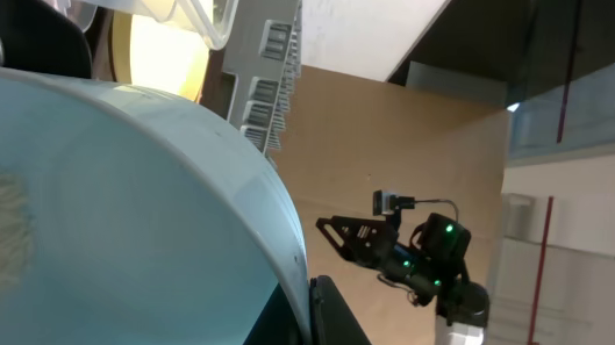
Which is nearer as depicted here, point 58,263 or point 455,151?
point 58,263

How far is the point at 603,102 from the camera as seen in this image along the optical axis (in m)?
2.265

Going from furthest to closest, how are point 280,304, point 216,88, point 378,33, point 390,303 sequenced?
point 390,303 > point 378,33 > point 216,88 > point 280,304

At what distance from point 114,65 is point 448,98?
1.058 meters

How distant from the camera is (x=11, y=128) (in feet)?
0.326

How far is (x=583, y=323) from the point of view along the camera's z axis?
271.2 centimetres

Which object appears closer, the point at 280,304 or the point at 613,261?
the point at 280,304

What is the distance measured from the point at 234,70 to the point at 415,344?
94.9cm

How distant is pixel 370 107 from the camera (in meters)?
1.144

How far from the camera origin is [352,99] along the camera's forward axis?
1.144m

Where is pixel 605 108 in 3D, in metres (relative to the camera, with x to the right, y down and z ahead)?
(1.783, -0.384, 2.260)

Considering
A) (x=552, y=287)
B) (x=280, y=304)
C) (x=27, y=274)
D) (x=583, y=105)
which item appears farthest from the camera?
(x=552, y=287)

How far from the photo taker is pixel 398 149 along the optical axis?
1139mm

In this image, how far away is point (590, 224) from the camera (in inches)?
99.06

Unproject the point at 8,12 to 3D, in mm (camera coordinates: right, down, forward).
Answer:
(-137, -74, 167)

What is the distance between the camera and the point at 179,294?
0.461 feet

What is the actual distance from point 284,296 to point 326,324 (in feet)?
0.049

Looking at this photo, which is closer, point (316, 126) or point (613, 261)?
point (316, 126)

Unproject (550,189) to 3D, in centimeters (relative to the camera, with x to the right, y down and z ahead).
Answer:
(177.6, 12.6, 277.6)

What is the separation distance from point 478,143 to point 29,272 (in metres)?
1.199

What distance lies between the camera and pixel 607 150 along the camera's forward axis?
2.229 metres

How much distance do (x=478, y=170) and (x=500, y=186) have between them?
82 mm

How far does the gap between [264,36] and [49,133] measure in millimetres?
527
